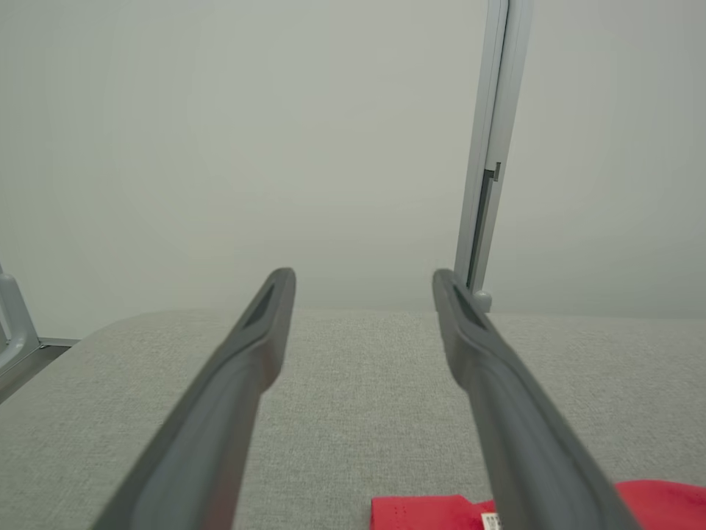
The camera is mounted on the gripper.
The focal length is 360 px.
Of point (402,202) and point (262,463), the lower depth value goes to point (262,463).
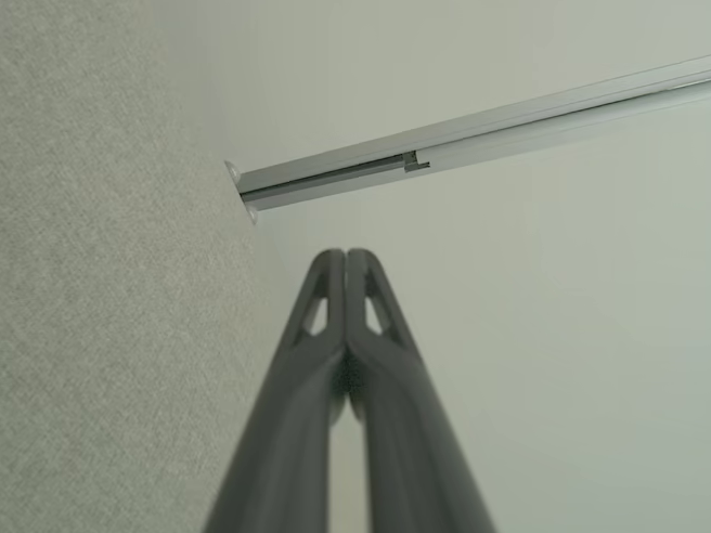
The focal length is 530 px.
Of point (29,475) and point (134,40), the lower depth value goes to point (29,475).
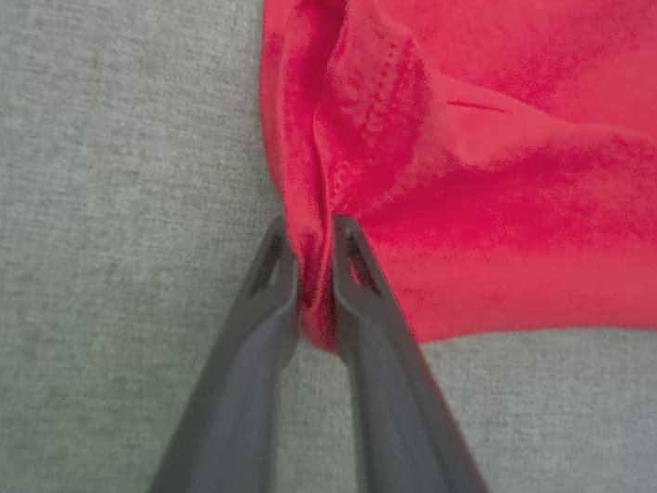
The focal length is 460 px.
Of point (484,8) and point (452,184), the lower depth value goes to point (452,184).
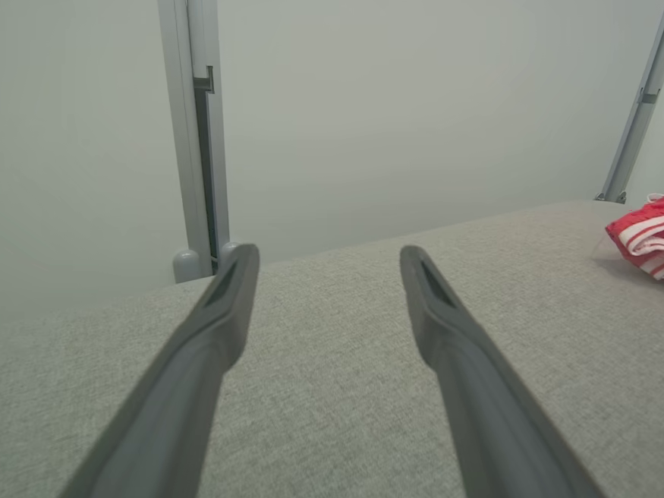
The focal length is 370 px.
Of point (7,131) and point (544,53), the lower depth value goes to point (7,131).
